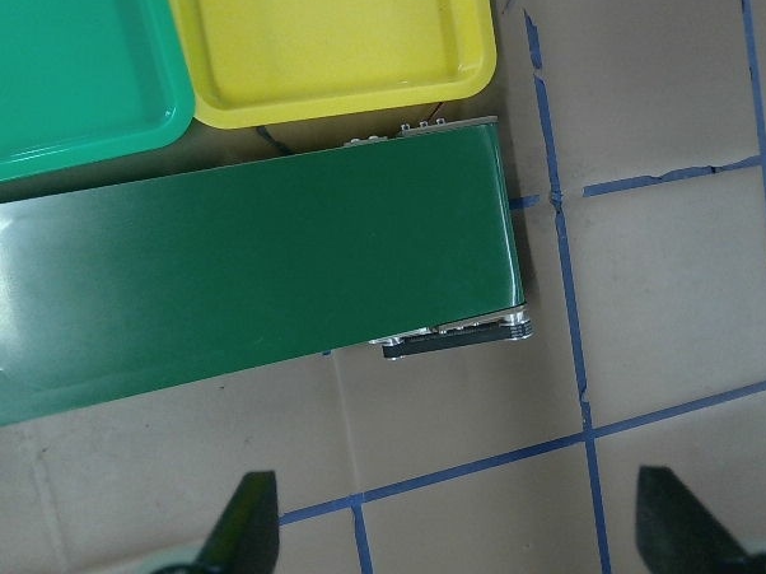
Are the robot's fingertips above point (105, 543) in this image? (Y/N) Y.
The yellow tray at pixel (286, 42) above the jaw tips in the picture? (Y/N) Y.
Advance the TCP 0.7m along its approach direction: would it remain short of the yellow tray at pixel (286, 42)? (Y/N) N
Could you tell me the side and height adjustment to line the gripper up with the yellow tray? Move 0.116m to the left and 0.216m up.
